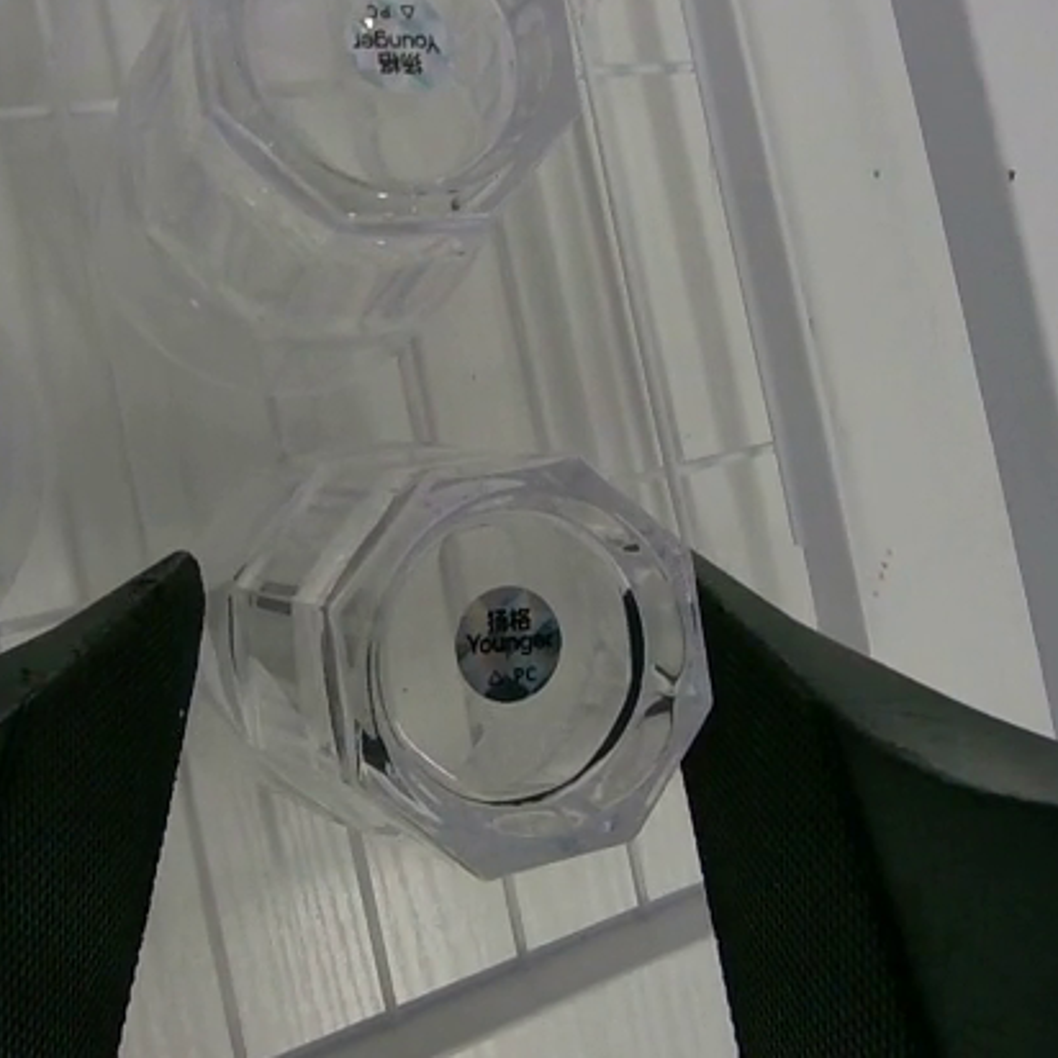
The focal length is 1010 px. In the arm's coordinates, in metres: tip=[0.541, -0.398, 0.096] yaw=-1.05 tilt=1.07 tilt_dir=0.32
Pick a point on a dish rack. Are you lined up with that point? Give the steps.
Dish rack: at (609, 324)
Going straight down, the gripper lands at: (421, 571)
Offset right in the image ≈ 0.075 m
Offset up in the image ≈ 0.065 m
Image right, in the arm's axes = (cos(yaw), sin(yaw)) = (cos(-1.05), sin(-1.05)) = (0.498, -0.867)
Image up, in the arm's axes = (-sin(yaw), cos(yaw)) = (0.867, 0.498)
Move = offset right * image right + offset up * image up = 0.075 * (0.498, -0.867) + 0.065 * (0.867, 0.498) = (0.094, -0.033) m
New position = tip + move = (0.541, -0.398) + (0.094, -0.033) = (0.635, -0.431) m
Distance to move = sqrt(0.094^2 + (-0.033)^2) = 0.100 m
Lined up (within 0.02 m)? 0.100 >= 0.02, so no
